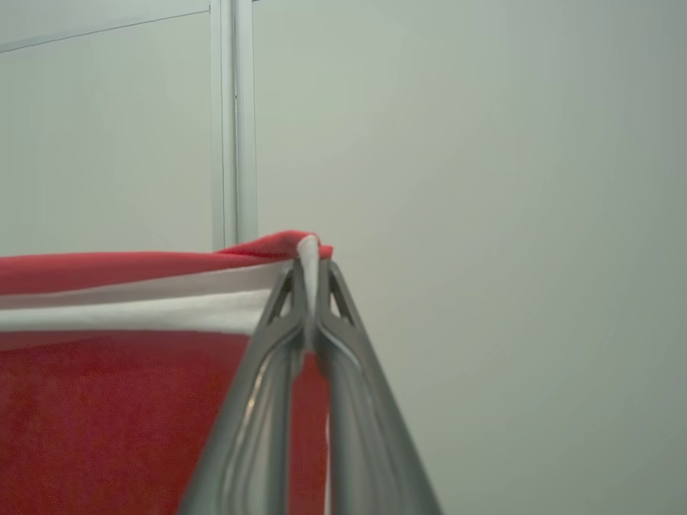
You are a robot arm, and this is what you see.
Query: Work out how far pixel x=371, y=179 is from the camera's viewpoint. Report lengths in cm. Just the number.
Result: 52.5
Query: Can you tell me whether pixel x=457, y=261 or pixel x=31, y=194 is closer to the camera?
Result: pixel x=457, y=261
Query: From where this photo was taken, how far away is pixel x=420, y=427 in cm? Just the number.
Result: 48.5
